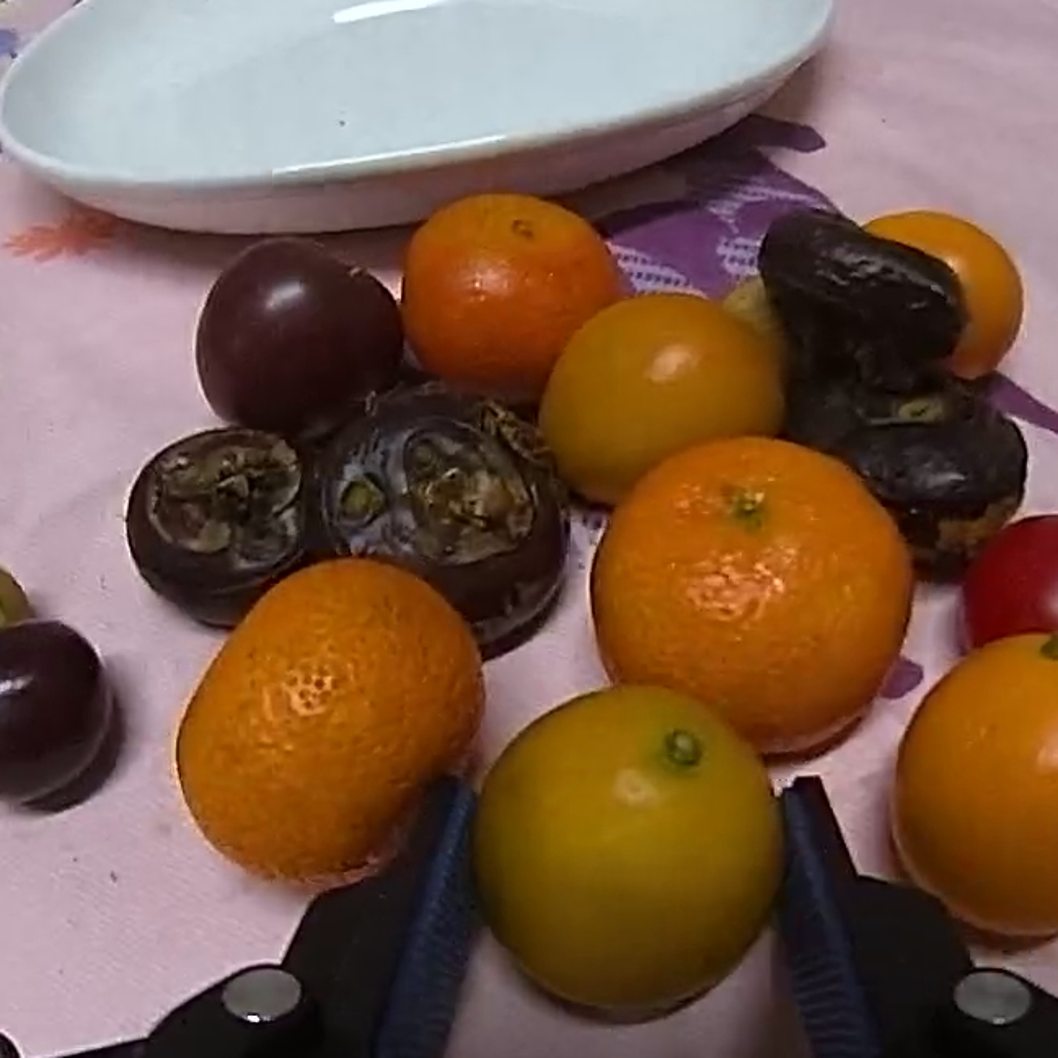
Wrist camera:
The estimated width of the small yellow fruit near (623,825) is 3.5 centimeters.
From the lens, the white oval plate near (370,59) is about 28.8 centimeters away.
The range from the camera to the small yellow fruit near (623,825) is 10.1 centimeters.
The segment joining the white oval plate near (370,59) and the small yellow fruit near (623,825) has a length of 27.9 centimeters.
